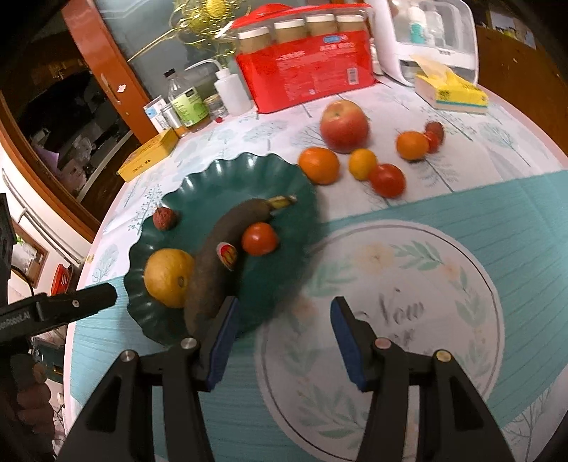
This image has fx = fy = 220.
point 309,355 depth - 14.2 centimeters
point 249,96 depth - 45.7 centimeters
point 408,198 depth - 18.8 centimeters
point 376,322 depth - 14.0 centimeters
point 389,109 depth - 29.4 centimeters
